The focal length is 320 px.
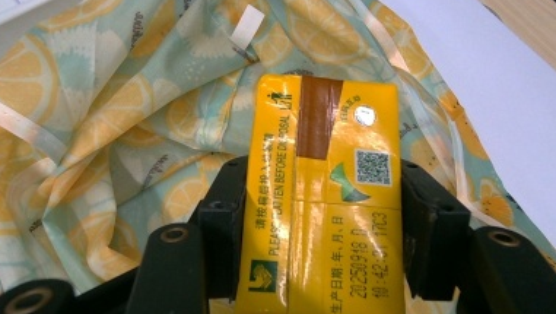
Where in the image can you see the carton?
[324,200]

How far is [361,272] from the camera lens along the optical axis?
79 mm

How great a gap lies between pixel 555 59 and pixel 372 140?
28.5 centimetres

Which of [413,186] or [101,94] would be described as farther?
[101,94]

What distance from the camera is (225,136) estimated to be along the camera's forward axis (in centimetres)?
17.0

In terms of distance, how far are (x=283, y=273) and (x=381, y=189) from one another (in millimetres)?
35

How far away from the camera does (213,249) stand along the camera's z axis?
0.244 feet

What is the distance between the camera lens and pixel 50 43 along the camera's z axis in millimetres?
128

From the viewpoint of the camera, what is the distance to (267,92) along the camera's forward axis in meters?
0.098

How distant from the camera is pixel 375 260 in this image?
0.261 ft

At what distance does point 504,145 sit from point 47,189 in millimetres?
265

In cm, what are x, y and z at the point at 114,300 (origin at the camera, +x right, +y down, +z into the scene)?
(-3.4, 3.0, 6.6)

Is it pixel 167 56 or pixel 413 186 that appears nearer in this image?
pixel 413 186

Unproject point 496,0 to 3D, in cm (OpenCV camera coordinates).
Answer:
(19.8, -14.1, 27.8)

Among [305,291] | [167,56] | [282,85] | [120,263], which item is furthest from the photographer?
[167,56]

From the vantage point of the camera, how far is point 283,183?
0.087 meters

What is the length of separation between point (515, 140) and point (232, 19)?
20.5 cm

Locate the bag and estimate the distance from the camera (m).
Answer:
[124,127], 0.144 m

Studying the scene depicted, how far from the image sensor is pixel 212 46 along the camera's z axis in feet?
0.553
